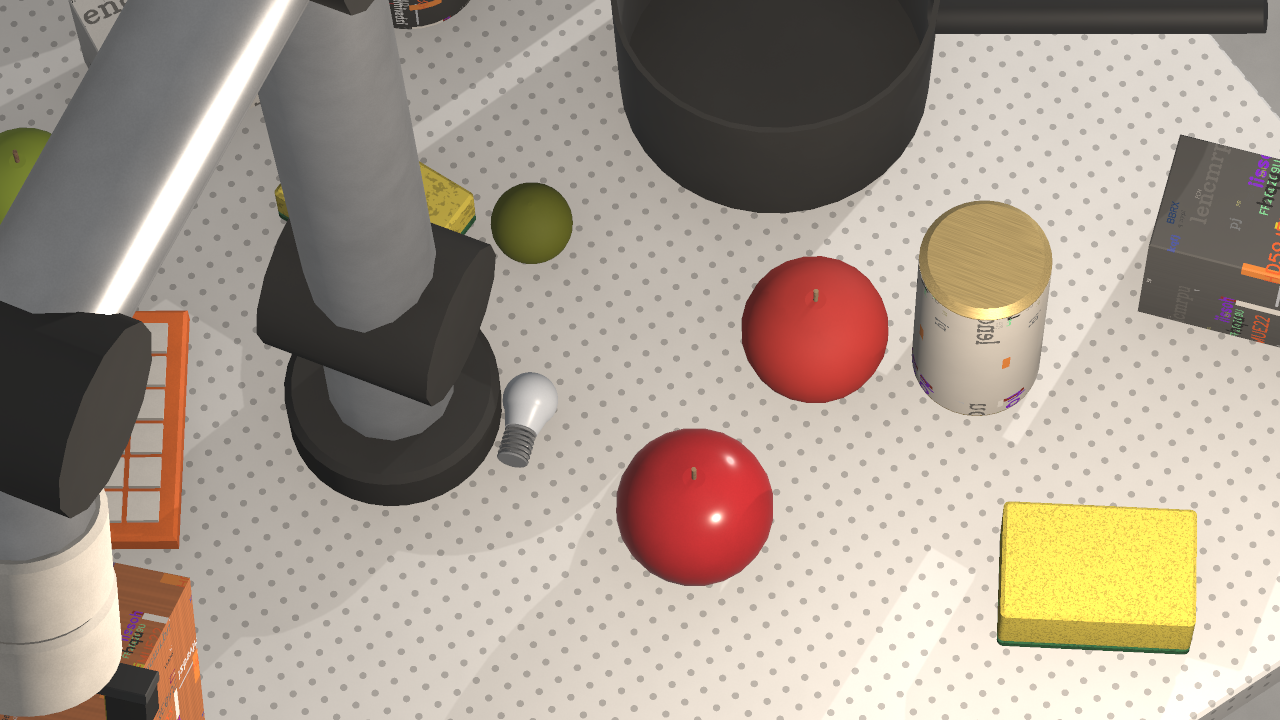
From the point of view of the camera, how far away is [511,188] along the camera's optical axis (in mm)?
2453

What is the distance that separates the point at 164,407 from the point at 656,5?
0.348 m

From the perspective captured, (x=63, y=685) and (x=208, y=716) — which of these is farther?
(x=208, y=716)

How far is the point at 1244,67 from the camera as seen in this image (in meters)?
3.572

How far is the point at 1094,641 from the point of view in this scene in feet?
7.748

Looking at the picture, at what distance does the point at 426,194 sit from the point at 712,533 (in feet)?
0.846

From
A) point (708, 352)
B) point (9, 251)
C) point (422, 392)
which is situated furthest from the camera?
point (708, 352)

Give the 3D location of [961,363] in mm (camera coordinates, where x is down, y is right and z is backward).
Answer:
(2, 161, -2372)

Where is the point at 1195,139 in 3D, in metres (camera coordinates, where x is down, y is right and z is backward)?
(-0.112, 0.283, -2.408)

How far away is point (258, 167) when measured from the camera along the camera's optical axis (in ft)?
8.202

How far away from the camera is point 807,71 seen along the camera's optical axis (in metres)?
2.513

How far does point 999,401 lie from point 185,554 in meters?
0.423

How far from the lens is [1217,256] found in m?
2.379

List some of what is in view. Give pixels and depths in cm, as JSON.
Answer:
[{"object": "ball", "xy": [531, 223], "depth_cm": 243.7}, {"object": "bulb", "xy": [525, 416], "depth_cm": 240.9}]

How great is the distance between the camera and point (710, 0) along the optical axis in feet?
8.310

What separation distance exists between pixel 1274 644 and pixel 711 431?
0.993 feet

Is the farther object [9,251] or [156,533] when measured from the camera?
[156,533]

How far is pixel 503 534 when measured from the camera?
240.7 cm
